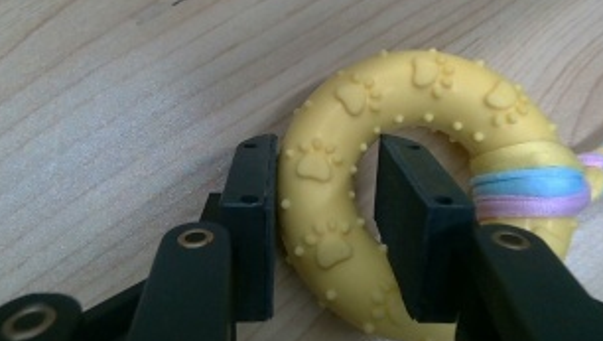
What's the camera depth reading for pixel (24, 267)? Round it. 11 cm
How much distance separates the camera from pixel (113, 328)? Round it. 7 cm
Please tell me the depth of pixel (377, 131) as seen from the camera. Round it. 9 cm
What's nearer the camera in this picture, pixel (87, 280) or pixel (473, 14)? pixel (87, 280)
Estimate the distance from the camera to pixel (12, 36). Round it. 12 cm
How far away from the viewer does pixel (152, 121) sit? Round it. 12 cm
How much distance lies between pixel (87, 280) and pixel (12, 36), point to point? Round it. 7 cm
